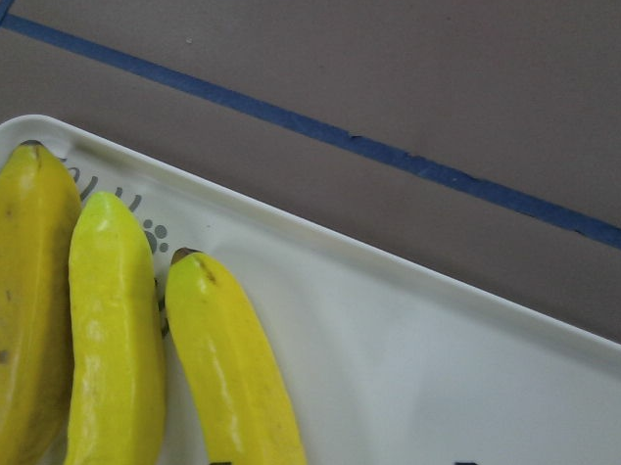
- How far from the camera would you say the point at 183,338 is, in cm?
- Depth: 19.7 centimetres.
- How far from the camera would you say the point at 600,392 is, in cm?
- Depth: 19.5 centimetres.
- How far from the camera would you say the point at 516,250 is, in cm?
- Depth: 21.5 centimetres.
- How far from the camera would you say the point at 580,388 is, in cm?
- Depth: 19.7 centimetres.
